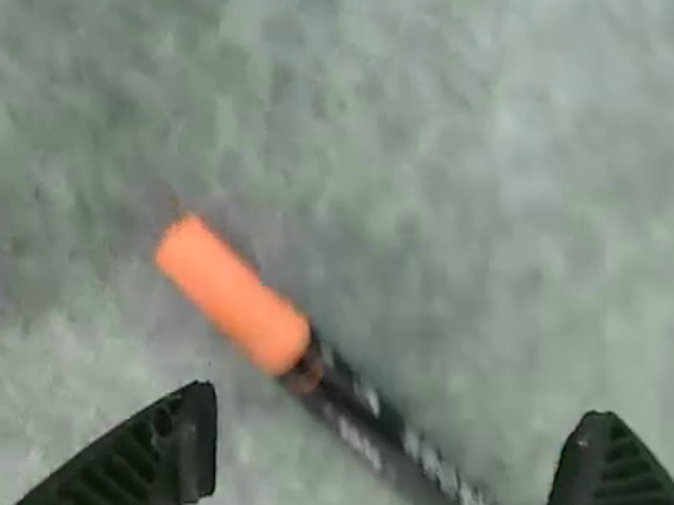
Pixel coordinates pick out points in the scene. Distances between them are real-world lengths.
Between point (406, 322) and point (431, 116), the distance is 3.4 cm.
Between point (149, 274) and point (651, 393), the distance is 8.8 cm.
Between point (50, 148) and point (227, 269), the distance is 3.3 cm.
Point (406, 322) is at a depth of 12.6 cm.
